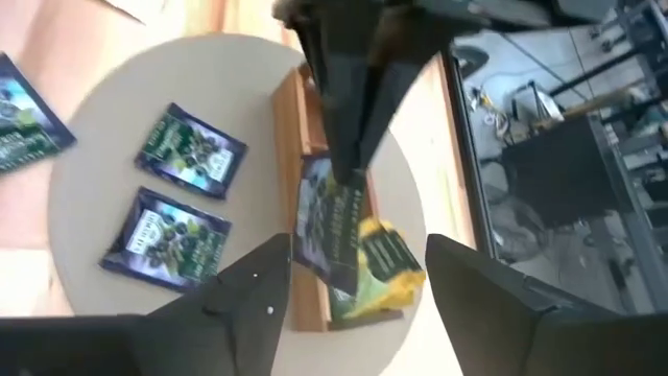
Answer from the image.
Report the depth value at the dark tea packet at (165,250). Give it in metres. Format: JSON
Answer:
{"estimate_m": 0.252}
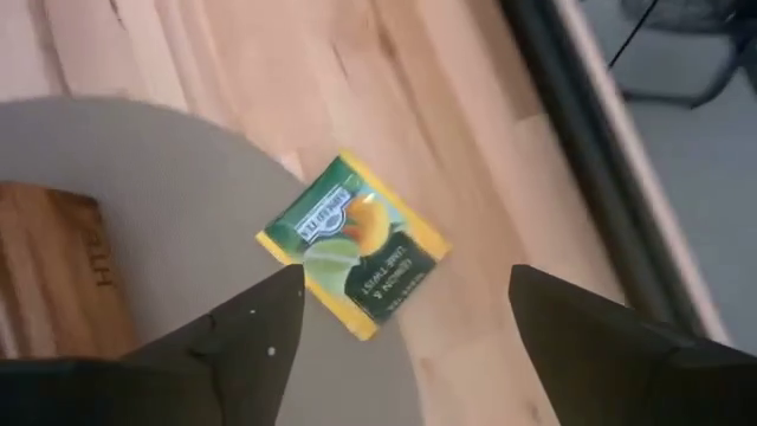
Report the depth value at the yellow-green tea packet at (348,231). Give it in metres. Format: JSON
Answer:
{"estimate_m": 0.195}
